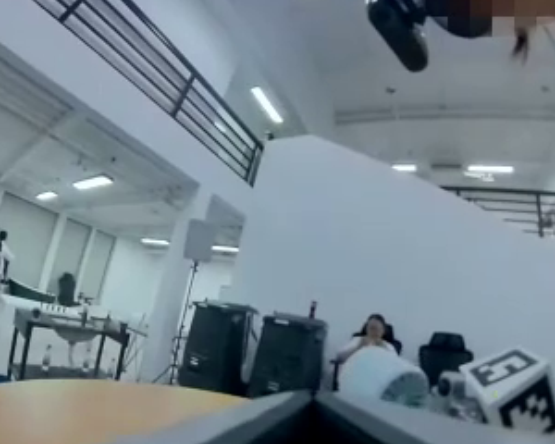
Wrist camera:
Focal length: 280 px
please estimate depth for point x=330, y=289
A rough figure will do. 261 centimeters
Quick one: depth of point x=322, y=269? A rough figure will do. 272 centimeters
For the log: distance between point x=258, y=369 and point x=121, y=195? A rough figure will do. 315 centimeters
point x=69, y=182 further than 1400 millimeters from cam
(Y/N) Y
